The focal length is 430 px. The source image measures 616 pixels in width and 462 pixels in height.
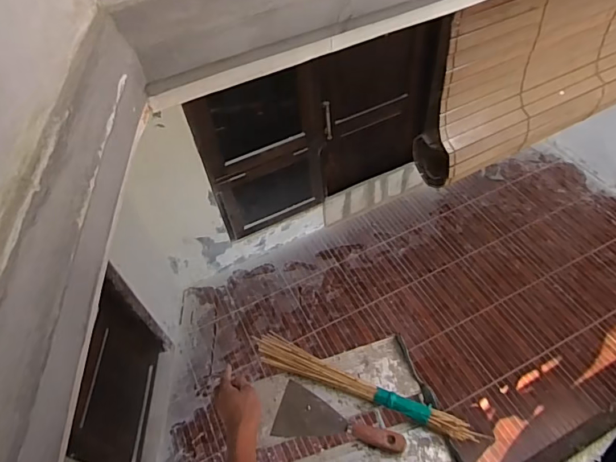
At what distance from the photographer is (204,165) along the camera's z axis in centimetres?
272.2

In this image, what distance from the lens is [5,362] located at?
186 millimetres

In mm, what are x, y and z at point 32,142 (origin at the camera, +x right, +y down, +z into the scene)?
(-154, -49, 242)

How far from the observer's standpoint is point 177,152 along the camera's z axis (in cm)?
254.5

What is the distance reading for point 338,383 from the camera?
2.342ft

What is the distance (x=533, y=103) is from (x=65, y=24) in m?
0.832

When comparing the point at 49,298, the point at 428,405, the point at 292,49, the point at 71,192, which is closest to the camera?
the point at 49,298

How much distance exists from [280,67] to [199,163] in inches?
92.31

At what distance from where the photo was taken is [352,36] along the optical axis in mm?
478

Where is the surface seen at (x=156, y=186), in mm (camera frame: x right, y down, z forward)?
(-930, -274, 2664)

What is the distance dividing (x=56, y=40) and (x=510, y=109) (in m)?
0.794

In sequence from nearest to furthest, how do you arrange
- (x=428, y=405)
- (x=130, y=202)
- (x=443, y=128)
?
(x=428, y=405) < (x=443, y=128) < (x=130, y=202)

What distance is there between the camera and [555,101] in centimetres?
86.4

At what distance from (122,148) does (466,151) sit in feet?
2.168

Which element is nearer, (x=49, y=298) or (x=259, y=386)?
(x=49, y=298)

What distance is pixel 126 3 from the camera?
0.353 meters

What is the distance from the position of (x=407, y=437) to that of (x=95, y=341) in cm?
207.2

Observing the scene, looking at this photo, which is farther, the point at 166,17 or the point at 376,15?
the point at 376,15

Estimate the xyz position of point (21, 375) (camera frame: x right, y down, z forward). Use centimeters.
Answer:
(-12.6, 6.3, 19.0)

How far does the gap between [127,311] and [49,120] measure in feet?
8.155

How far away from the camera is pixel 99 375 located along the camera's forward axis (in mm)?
2304

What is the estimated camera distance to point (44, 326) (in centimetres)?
20.7

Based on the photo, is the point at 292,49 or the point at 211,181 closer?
the point at 292,49
